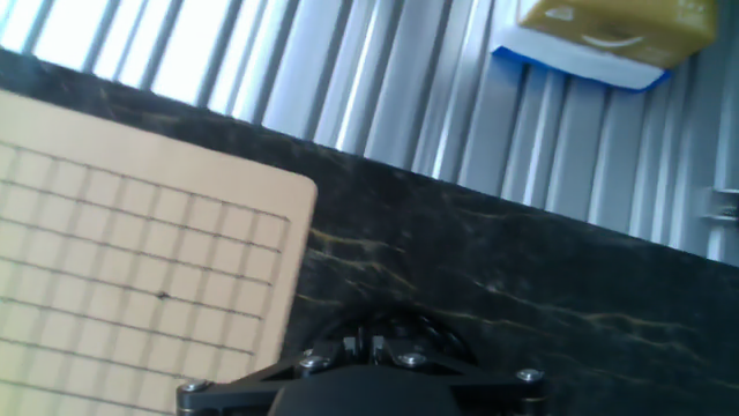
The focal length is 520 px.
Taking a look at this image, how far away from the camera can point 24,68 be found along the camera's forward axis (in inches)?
14.12

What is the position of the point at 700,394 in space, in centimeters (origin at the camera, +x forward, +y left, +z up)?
(42.9, -26.9, -15.7)

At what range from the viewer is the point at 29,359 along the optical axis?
1.090 ft

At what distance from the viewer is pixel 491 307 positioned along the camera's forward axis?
1.325 ft

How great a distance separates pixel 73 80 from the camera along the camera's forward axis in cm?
36.5

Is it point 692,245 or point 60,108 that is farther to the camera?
point 692,245

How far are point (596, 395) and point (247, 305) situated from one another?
277mm

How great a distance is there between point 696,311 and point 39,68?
1.776 ft

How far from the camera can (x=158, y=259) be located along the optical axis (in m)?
0.358

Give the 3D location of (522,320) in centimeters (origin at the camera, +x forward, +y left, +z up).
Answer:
(40.7, -11.7, -9.1)

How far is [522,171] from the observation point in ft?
1.418

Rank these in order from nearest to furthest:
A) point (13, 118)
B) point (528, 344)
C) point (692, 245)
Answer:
point (13, 118), point (528, 344), point (692, 245)

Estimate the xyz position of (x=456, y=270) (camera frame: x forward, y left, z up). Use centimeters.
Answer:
(40.3, -6.5, -5.2)

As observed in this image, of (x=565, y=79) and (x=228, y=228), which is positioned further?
(x=565, y=79)

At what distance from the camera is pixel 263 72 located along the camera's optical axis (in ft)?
1.307

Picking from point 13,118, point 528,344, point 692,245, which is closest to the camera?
point 13,118

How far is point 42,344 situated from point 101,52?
202mm

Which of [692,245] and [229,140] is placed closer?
[229,140]

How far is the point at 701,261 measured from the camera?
1.483ft

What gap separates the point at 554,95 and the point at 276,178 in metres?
0.250

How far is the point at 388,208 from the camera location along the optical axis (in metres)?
0.399

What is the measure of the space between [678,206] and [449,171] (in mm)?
211

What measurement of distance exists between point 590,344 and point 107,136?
393 mm
